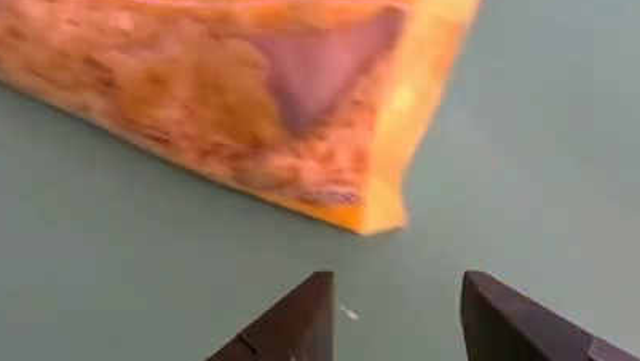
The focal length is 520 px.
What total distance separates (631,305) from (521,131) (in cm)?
6.3

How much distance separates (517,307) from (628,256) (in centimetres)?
9.3

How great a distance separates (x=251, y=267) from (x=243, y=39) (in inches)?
2.33

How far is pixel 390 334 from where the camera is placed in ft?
0.458

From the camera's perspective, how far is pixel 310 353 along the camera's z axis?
0.242 feet

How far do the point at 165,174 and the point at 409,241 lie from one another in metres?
0.072

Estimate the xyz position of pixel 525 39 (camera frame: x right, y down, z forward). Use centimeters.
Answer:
(7.3, -5.0, 18.1)

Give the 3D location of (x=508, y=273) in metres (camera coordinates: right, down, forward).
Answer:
(0.056, 0.027, 0.149)

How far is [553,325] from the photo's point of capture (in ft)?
0.252

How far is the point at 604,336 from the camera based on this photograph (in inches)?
5.66

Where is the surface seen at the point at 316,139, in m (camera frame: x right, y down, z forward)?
(0.000, -0.010, 0.133)

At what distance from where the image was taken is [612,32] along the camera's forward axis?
0.611 ft

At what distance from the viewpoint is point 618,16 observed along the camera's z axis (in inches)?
7.45

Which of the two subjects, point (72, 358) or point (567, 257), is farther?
point (567, 257)

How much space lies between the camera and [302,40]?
12.3 centimetres

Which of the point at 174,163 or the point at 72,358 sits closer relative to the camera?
the point at 72,358

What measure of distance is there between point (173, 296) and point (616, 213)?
136 mm

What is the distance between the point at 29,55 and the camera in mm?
142

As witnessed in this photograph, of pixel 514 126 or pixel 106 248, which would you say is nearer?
pixel 106 248

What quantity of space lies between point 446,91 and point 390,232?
0.172ft

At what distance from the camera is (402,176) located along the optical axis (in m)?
0.158
